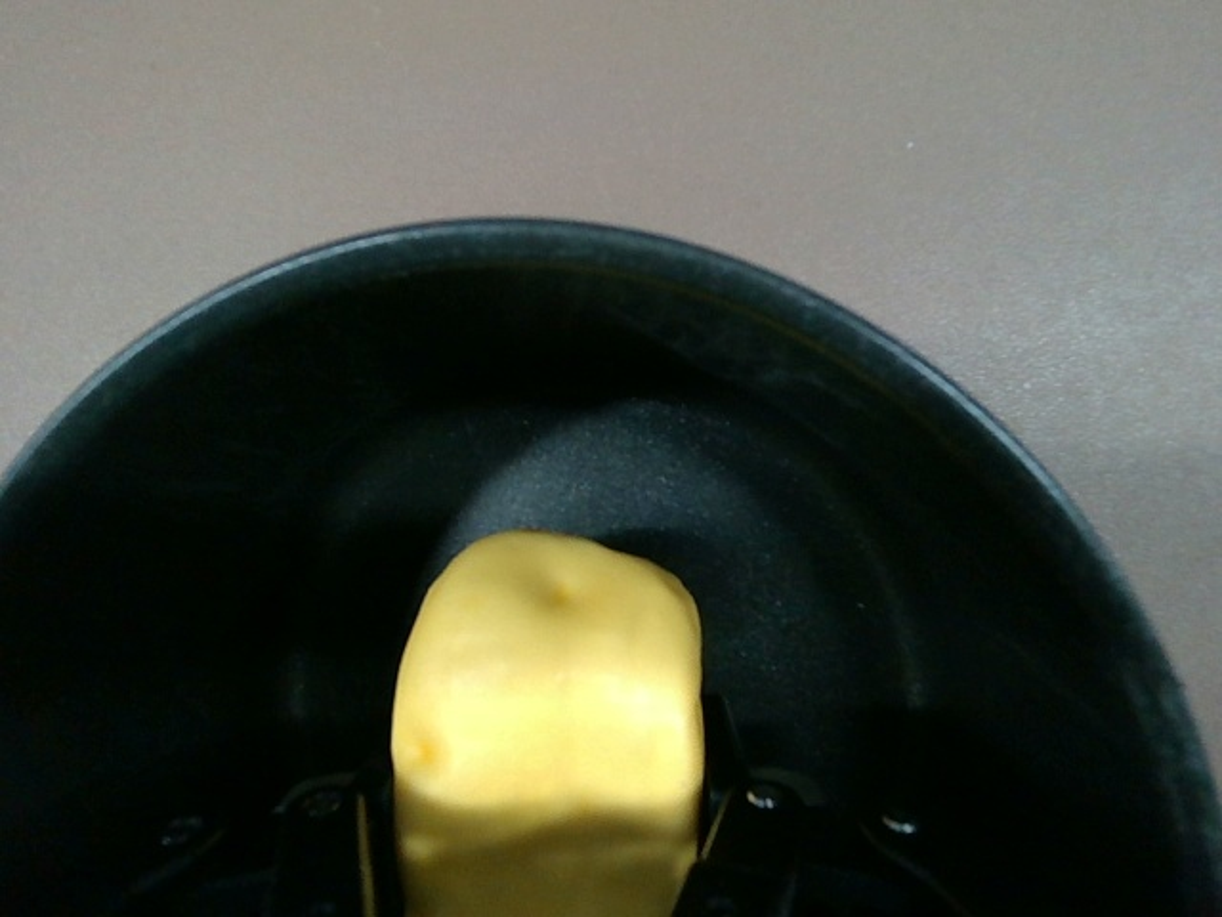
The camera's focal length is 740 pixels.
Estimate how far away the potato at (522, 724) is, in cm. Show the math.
Physical size ≈ 5.1 cm
Edge pixels: (392, 724), (703, 724)
Size in pixels = 703 − 392 = 311 px
Depth = focal length × physical size / size in pixels = 740 × 5.1 / 311 = 12.1 cm
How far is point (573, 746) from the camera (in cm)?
11.7
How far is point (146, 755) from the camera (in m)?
0.13
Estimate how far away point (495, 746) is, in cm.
11.5
